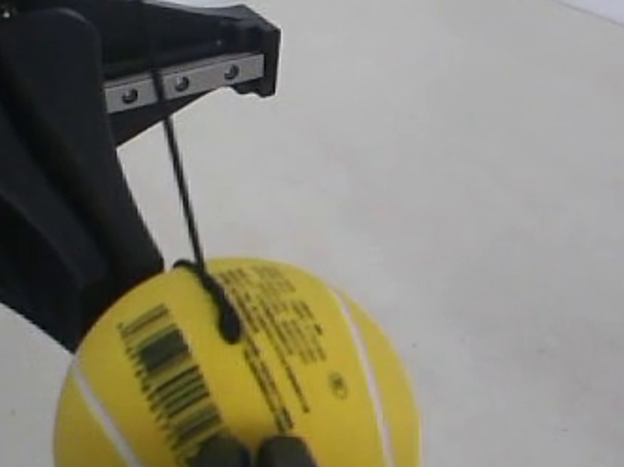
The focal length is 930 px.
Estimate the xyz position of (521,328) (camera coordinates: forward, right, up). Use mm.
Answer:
(453, 100, -46)

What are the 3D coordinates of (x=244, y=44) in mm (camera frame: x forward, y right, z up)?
(249, -18, 51)

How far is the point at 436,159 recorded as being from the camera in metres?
0.625

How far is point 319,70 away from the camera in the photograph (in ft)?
2.583

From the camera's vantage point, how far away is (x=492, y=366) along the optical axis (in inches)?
16.93

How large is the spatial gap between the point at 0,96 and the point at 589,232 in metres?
0.409

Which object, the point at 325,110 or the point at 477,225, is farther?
the point at 325,110

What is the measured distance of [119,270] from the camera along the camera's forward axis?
167 mm

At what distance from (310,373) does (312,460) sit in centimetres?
1.8

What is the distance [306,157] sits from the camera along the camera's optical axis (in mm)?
641

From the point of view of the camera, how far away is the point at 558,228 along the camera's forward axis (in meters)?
0.534

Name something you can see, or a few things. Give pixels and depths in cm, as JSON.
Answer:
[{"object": "barcode label", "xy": [176, 377], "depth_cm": 12.1}]

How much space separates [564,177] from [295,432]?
0.500 m

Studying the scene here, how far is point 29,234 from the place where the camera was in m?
0.172

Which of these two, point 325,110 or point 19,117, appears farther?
point 325,110

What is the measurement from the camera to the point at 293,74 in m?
0.783

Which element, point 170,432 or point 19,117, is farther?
point 19,117

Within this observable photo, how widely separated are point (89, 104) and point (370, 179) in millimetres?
430
